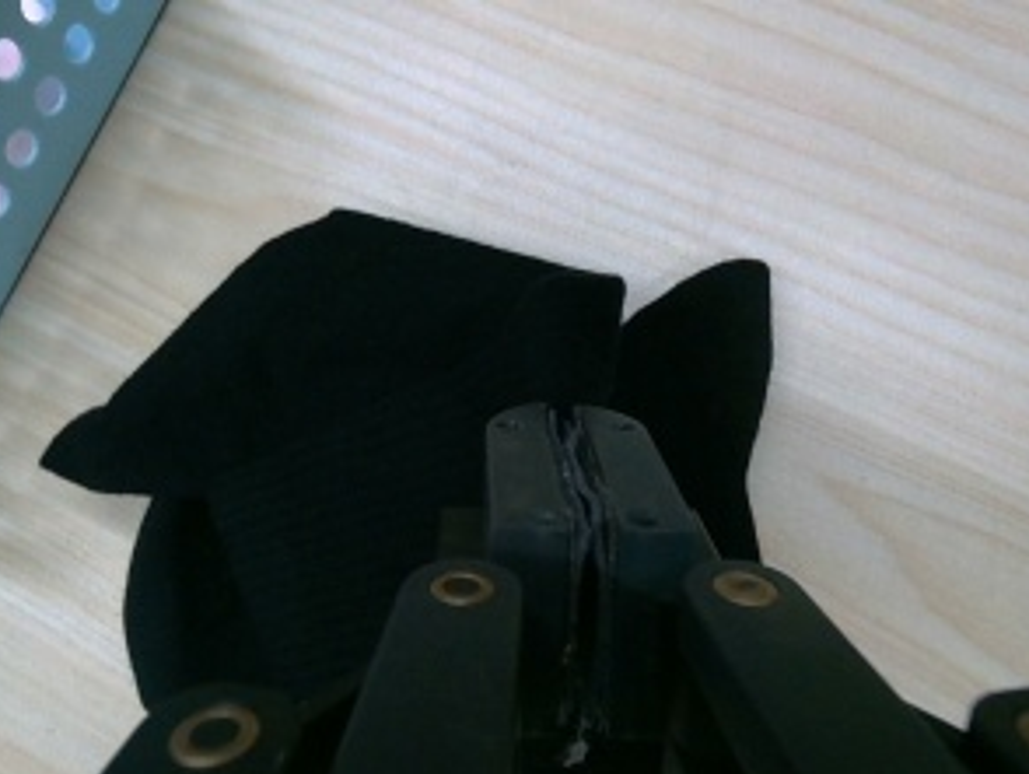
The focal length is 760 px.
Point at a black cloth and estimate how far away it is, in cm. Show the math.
Location: (295, 422)
Opposite edges: (151, 506), (767, 318)
Span in pixels = sqrt((767 - 151)**2 + (506 - 318)**2) = 644 px
True span ~ 15.9 cm
Distance = focal length * true span / span in pixels = 760 * 15.9 / 644 = 18.8 cm
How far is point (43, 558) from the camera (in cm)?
19.7
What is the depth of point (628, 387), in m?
0.183
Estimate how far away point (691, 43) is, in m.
0.197
